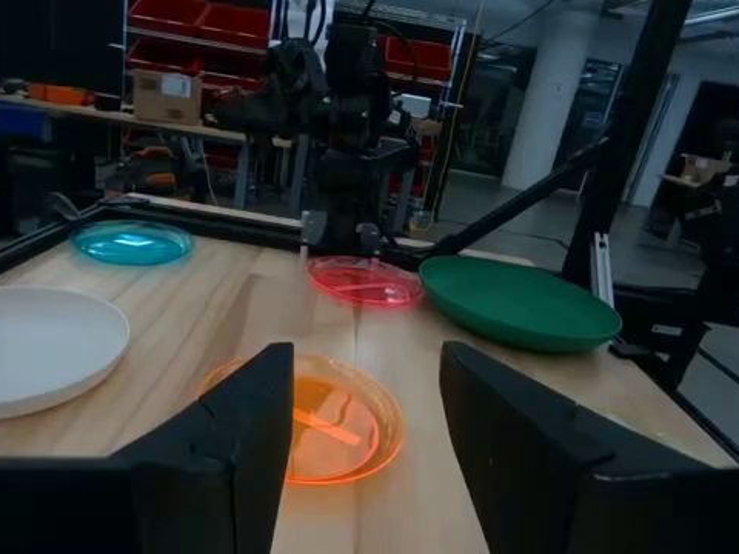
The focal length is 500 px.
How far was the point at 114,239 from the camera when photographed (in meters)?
0.632

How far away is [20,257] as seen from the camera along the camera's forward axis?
52.9cm

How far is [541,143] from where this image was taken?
5156 millimetres

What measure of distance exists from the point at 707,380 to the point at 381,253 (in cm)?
252.0

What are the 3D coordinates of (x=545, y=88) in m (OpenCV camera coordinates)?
(1.710, -1.847, 5.020)

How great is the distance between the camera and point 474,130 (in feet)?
16.797

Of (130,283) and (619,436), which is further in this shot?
(130,283)

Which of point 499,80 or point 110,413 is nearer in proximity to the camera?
point 110,413

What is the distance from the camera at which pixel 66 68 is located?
322.3cm

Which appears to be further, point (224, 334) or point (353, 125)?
point (353, 125)

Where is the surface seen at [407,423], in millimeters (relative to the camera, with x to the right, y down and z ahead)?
(30, 120, 409)

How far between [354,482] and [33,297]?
1.148 feet

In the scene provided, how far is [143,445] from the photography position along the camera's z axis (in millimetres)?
59

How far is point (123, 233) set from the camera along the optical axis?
0.655m

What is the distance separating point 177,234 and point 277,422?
0.670 metres

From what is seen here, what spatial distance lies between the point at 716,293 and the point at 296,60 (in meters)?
0.744

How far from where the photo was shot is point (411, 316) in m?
0.616
